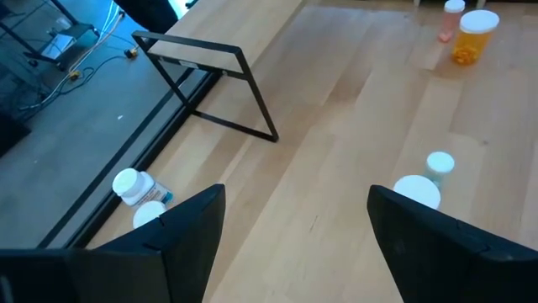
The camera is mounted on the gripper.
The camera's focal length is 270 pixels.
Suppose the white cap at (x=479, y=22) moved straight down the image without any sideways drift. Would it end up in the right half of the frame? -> yes
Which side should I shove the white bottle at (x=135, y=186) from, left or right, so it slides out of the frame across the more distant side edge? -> left
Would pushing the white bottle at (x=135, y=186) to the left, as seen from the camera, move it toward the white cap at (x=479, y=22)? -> no
